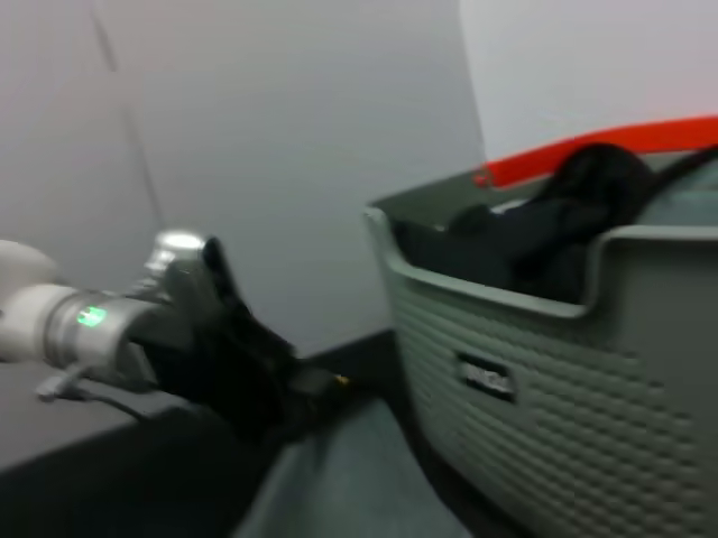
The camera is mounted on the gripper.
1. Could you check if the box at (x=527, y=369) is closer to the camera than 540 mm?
yep
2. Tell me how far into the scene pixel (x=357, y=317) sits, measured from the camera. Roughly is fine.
Its depth is about 80 cm.
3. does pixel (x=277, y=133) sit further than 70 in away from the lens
nope
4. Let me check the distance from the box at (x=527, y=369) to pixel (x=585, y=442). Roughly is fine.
Looks like 4 cm.
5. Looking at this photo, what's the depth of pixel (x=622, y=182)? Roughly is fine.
Its depth is about 55 cm.
